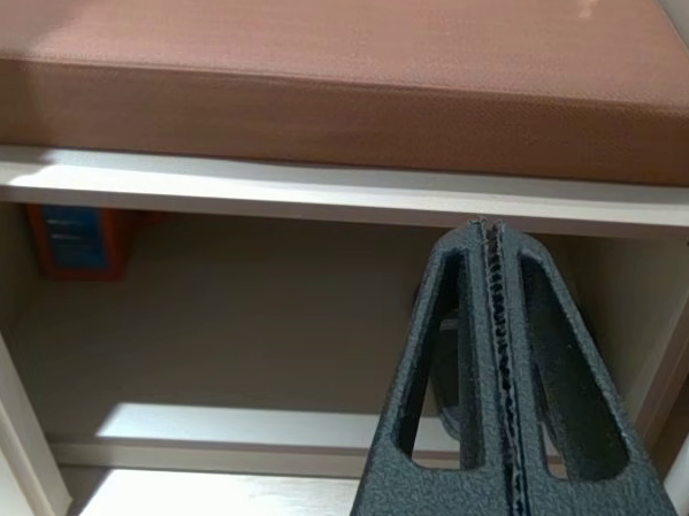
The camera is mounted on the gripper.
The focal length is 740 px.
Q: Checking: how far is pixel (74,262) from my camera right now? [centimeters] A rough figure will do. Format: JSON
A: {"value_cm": 106}
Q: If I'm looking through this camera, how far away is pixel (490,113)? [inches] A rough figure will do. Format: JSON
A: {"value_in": 25}
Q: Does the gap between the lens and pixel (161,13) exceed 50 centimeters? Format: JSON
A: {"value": true}
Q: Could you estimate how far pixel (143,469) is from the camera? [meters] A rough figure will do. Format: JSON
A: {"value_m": 0.92}
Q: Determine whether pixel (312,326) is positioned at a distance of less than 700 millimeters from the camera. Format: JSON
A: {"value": false}
